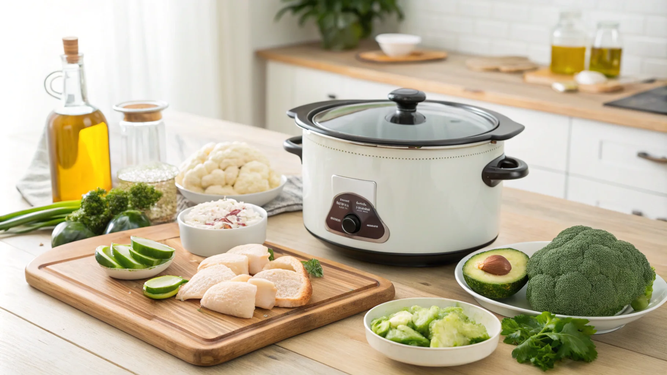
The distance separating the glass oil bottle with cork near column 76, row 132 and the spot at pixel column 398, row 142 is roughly 0.61 m.
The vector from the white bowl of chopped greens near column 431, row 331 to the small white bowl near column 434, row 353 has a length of 0.03 m.
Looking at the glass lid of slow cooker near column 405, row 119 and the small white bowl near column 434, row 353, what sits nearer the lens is the small white bowl.
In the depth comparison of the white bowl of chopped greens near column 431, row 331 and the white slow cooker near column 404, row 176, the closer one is the white bowl of chopped greens.
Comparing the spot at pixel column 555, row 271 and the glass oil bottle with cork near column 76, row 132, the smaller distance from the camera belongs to the spot at pixel column 555, row 271.
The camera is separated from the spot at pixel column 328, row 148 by 1.56 m.
